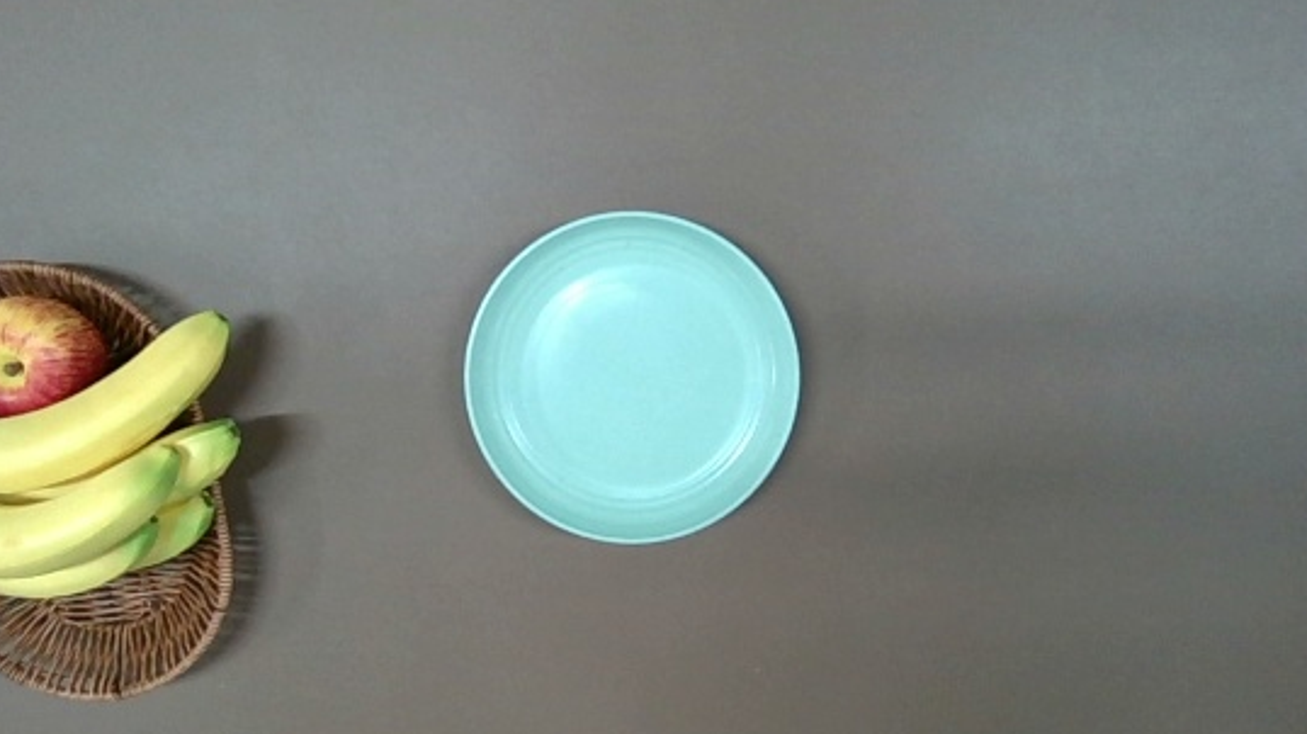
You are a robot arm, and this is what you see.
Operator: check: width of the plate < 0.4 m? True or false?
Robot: True
